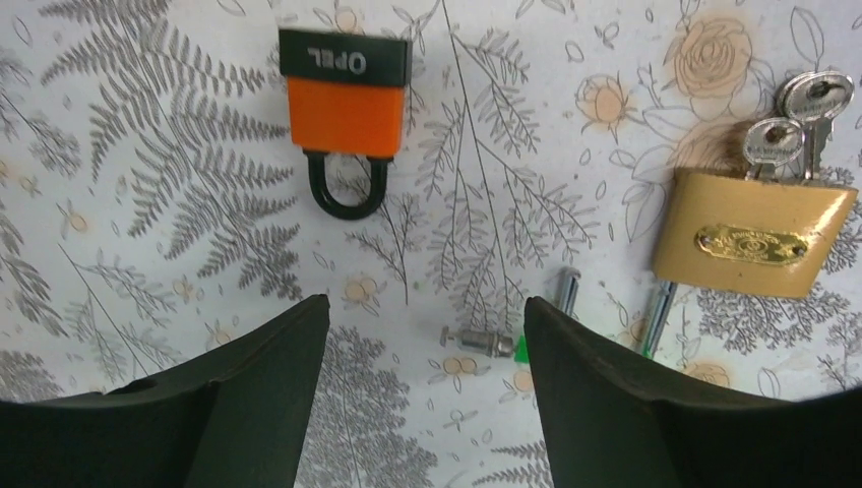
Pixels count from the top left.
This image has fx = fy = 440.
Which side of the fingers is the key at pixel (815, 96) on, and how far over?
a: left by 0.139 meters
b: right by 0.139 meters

b: right by 0.139 meters

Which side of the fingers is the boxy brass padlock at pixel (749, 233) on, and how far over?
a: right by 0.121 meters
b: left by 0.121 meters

a: right by 0.121 meters

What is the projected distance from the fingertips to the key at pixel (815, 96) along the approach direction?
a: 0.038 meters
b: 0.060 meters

b: 0.060 meters

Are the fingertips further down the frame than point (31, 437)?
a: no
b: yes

a: no

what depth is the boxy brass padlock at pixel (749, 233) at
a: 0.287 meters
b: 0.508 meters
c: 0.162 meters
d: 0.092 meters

c: 0.162 meters

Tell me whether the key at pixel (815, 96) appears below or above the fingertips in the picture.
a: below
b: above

b: above

